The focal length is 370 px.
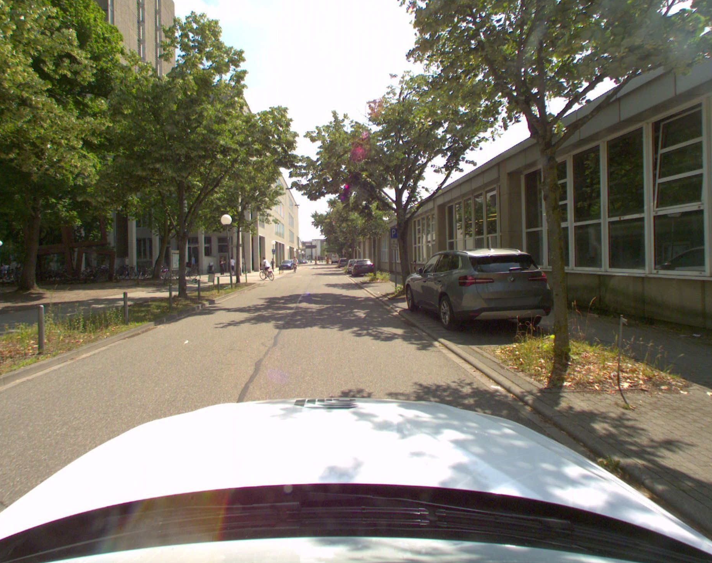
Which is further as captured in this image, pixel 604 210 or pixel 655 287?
pixel 604 210

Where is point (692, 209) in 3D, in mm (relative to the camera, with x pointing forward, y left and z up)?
(7293, -5984, 1305)

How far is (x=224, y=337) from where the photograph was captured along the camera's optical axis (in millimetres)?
7405

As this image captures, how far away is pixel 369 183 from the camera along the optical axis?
15.5 m

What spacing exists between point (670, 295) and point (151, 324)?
11.0 meters

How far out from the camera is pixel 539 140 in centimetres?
533

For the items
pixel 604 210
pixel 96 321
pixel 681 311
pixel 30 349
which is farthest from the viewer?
pixel 604 210

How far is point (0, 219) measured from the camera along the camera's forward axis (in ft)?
66.3

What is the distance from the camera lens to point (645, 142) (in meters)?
8.05

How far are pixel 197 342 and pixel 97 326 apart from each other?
2.92 m

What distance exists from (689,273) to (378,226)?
15546mm

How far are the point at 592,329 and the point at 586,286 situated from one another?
245 centimetres

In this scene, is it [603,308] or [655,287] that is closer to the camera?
[655,287]

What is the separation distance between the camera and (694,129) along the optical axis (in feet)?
23.9

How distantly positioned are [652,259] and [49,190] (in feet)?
63.7

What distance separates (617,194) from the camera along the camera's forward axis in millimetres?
9596

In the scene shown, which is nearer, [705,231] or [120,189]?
[705,231]

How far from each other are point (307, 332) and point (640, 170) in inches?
304

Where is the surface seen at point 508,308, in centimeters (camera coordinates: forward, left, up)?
(730, -276, -47)

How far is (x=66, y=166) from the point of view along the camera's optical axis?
7.10 m

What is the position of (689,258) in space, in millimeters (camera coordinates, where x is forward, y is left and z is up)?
(7361, -5933, 441)

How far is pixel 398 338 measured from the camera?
7439 millimetres

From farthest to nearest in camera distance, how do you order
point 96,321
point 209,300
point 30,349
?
point 209,300
point 96,321
point 30,349
